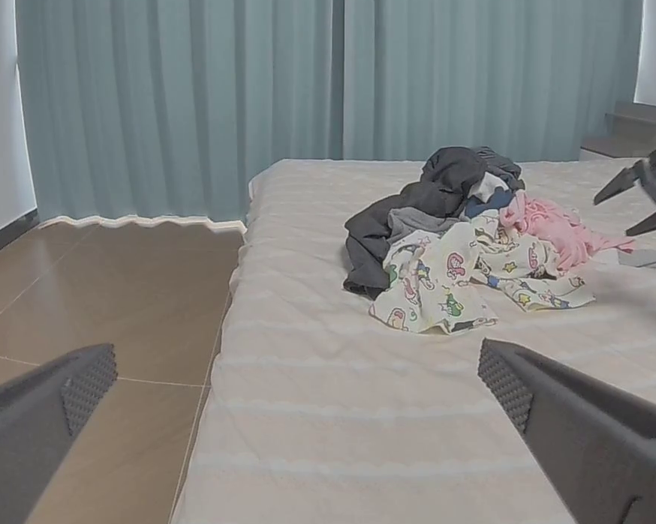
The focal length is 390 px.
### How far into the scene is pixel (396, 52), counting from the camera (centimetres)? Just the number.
150.8

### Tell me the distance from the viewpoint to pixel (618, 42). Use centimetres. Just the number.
159.2

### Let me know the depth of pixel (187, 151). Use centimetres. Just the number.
170.4

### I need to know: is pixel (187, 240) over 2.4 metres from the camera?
no

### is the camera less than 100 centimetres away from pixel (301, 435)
yes

